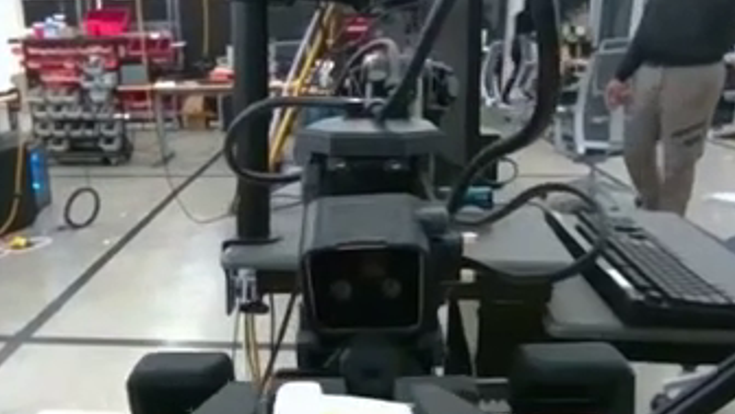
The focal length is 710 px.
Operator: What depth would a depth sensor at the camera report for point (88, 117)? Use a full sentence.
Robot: Seen from the camera, point (88, 117) lies at a depth of 5.62 m.
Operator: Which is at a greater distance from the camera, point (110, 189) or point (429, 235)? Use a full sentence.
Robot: Of point (110, 189) and point (429, 235), the more distant from the viewpoint is point (110, 189).
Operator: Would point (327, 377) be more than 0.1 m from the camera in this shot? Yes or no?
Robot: yes
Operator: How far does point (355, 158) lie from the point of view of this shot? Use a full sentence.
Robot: Relative to the camera, point (355, 158) sits at a depth of 0.32 m.
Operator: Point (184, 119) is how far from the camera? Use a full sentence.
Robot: Measured from the camera, point (184, 119) is 6.22 m away.
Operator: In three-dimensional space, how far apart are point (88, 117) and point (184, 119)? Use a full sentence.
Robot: A straight line from point (88, 117) to point (184, 119) would be 0.89 m long.
